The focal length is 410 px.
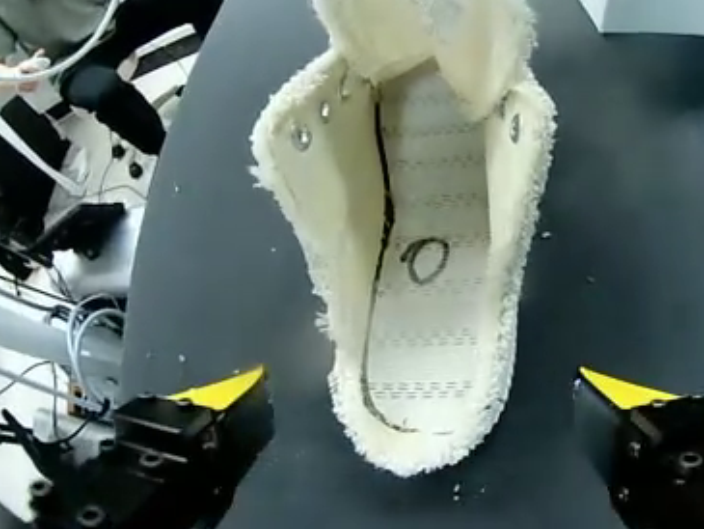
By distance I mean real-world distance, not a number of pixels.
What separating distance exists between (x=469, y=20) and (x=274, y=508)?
0.24 m

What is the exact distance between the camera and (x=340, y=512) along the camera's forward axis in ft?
0.59

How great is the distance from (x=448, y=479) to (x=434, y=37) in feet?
0.65

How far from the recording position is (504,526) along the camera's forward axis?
0.15 metres

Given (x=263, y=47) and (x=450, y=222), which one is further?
(x=263, y=47)

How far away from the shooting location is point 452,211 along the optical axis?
202 mm

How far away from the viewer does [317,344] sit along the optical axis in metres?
0.21

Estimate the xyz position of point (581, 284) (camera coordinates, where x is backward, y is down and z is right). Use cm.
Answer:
(-17.9, 1.2, 11.3)

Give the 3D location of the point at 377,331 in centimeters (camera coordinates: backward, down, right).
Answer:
(-19.1, 3.2, 1.1)

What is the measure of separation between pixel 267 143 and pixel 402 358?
0.362 ft

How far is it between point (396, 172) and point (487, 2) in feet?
0.39

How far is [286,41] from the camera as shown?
1.015ft

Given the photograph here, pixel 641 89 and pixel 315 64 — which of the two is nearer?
pixel 315 64

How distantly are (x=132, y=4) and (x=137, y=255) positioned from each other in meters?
1.22

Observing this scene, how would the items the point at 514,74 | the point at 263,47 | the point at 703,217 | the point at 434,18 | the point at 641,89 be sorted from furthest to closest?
the point at 263,47
the point at 641,89
the point at 703,217
the point at 434,18
the point at 514,74

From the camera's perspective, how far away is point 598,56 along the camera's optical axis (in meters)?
0.22

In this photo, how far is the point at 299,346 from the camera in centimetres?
21.3

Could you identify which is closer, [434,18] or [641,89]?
[434,18]

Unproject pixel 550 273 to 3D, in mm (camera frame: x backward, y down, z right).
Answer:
(-186, 5, 98)

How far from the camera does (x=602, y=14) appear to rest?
211 mm

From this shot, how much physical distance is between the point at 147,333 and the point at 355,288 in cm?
16.4

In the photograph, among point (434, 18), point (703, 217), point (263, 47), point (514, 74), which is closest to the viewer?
point (514, 74)

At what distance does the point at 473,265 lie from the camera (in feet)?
0.62
